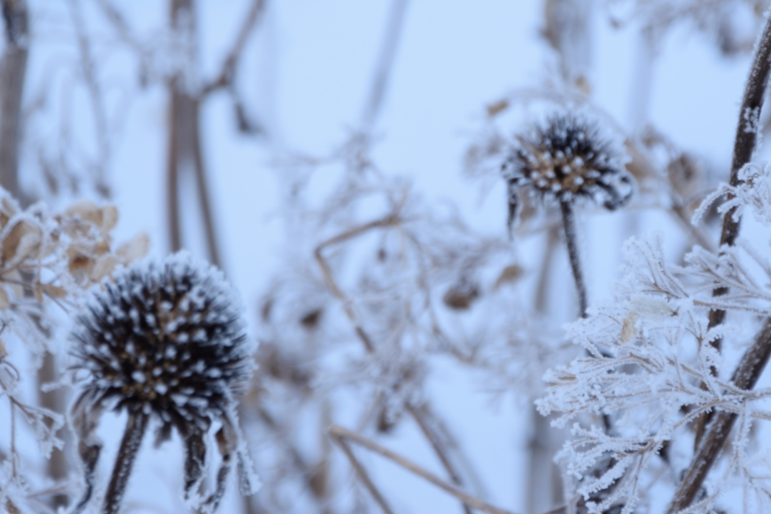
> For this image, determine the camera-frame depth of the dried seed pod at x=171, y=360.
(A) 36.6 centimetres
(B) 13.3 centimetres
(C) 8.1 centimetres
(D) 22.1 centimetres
D
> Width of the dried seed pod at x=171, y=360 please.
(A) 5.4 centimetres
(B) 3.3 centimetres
B
